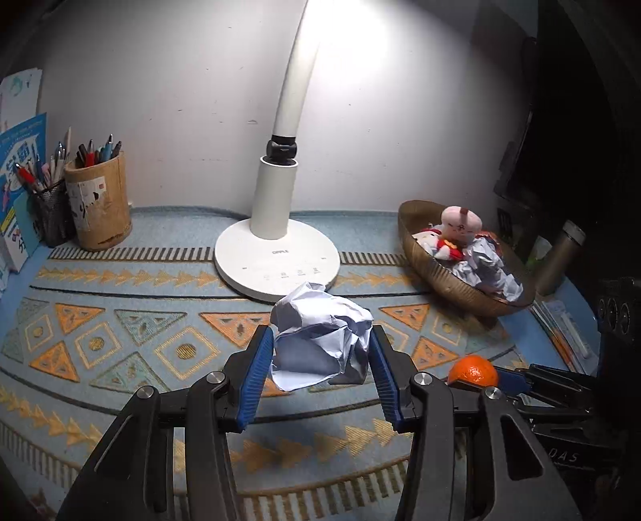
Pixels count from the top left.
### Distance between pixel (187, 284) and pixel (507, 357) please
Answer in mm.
430 mm

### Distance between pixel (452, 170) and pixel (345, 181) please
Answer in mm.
222 mm

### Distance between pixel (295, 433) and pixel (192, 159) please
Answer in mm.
351 mm

